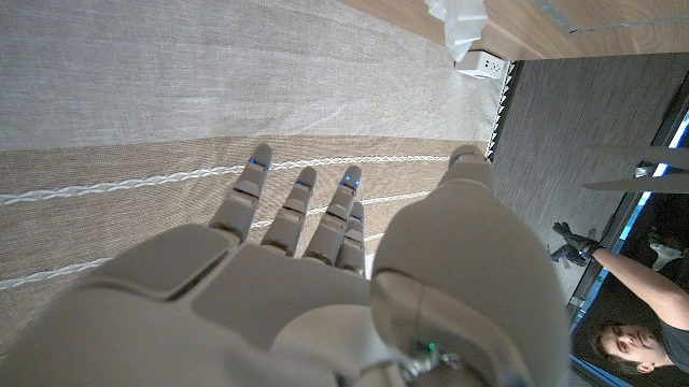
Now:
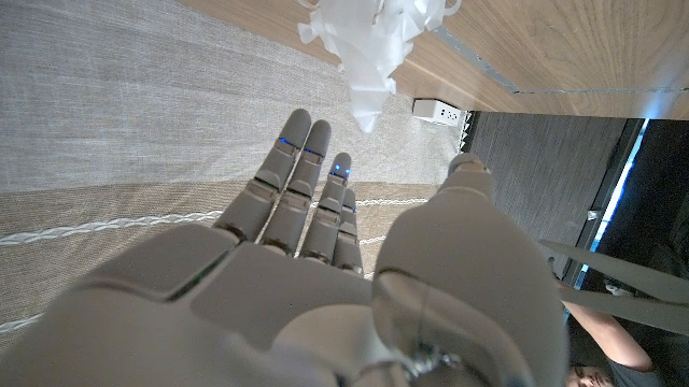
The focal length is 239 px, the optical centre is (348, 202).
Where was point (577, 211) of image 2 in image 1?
[623, 169]
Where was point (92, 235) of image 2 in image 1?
[200, 180]
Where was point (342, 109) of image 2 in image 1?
[390, 64]
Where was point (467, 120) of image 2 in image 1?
[510, 73]
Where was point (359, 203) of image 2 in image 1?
[402, 159]
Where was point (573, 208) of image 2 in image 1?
[618, 166]
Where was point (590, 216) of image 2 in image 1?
[638, 173]
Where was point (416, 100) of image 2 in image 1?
hidden
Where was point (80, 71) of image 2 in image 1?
[189, 38]
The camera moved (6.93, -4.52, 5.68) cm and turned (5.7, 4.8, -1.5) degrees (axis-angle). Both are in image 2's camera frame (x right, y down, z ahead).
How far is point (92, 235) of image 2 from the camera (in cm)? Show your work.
Match in image 1: (200, 180)
Lens distortion: small
Without the rotation = (200, 180) rotated by (-5.7, -4.8, 1.5) degrees = (172, 199)
Parallax in x = 172 - 92 = 80 px
Pixels from centre = 172 - 348 = -176 px
Depth = (focal length · move right - pixels from centre · move ahead) / parallax = (239 · 6.93 - (-176) · 5.68) / 80 = (1656.27 - (-999.68)) / 80 = 2655.95 / 80 = 33.2 cm
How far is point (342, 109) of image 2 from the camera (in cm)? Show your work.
Match in image 1: (390, 64)
Lens distortion: small, but non-square pixels can throw off triangulation
Depth by eye ≈ 53.0 cm
